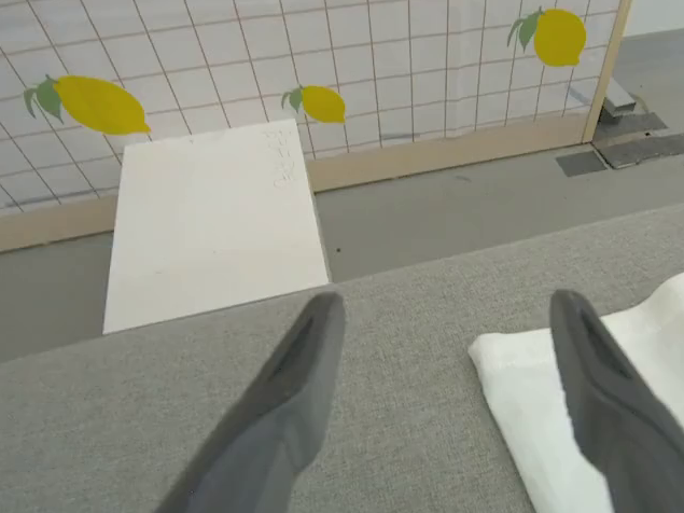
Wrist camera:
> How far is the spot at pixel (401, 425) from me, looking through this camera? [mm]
220 mm.
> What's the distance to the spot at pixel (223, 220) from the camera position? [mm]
629 mm.
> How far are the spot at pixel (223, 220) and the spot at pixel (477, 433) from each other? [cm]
47.1 cm.
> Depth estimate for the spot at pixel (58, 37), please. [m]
0.611 m.
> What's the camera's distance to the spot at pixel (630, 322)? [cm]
23.3 cm.
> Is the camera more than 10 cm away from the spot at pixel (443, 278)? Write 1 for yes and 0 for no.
1
